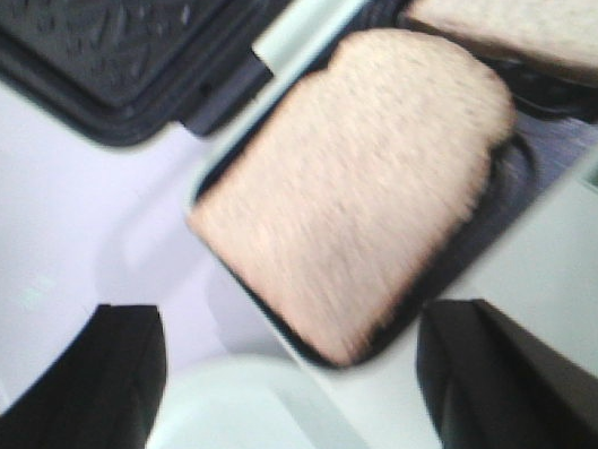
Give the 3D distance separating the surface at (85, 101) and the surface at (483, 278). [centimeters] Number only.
18.9
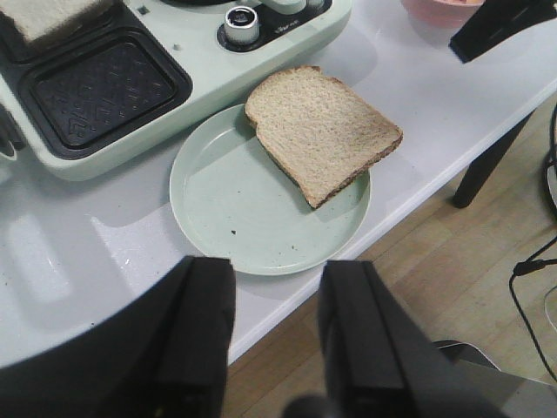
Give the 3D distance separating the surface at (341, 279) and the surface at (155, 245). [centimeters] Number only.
31.1
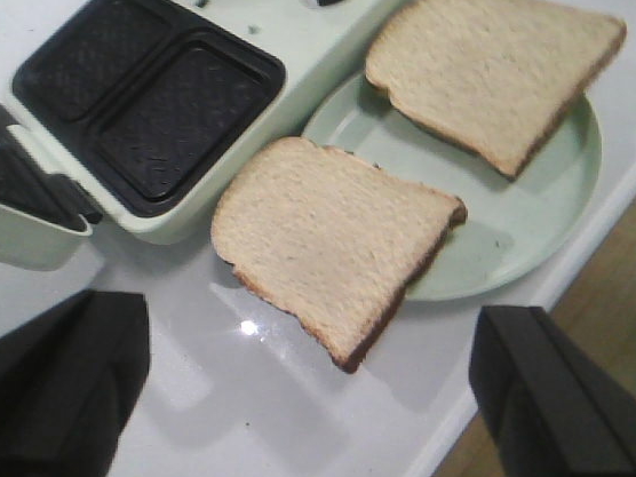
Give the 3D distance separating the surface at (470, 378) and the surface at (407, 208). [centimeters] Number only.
21.2
